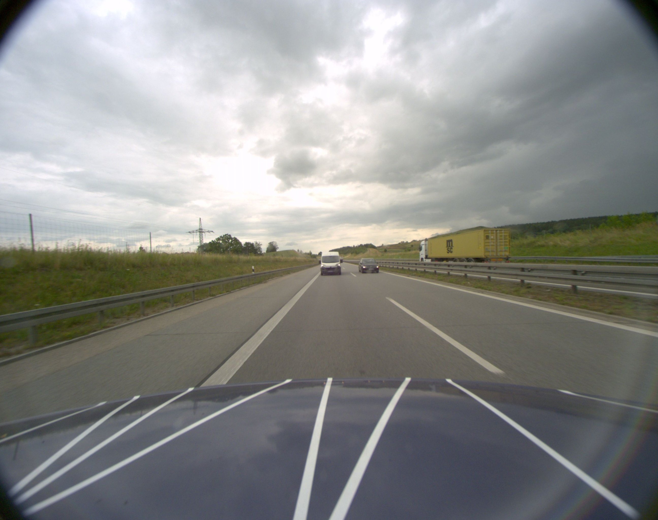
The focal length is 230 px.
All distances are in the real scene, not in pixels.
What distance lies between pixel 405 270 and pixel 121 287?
73.0 ft

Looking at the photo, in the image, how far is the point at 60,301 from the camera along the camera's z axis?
260 inches

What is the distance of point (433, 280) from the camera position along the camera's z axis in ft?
50.4

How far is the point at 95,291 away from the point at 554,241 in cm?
3934

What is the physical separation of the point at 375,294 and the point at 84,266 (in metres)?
11.6

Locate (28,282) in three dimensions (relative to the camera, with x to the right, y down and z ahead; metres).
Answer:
(-8.66, 0.57, 6.62)

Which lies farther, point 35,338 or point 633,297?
point 633,297

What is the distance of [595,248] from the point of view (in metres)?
22.3

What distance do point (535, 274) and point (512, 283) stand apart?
6.78ft

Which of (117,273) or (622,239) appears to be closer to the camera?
(117,273)

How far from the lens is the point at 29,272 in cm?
705

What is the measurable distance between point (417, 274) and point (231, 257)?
55.4 ft

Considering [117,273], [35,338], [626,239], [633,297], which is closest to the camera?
[35,338]

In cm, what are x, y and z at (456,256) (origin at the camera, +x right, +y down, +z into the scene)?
(1408, -73, 2580)

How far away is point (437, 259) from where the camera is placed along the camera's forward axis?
3080 cm

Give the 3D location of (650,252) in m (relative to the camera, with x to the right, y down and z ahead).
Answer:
(24.85, -0.81, 17.96)

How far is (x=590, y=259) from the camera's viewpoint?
20285 mm

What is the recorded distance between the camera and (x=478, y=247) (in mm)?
21897

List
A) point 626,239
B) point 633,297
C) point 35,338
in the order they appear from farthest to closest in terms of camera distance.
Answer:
point 626,239 → point 633,297 → point 35,338

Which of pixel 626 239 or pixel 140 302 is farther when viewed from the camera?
pixel 626 239

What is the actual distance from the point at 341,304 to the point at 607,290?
24.7 ft

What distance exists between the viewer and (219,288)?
1356 centimetres

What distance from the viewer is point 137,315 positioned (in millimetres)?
7128
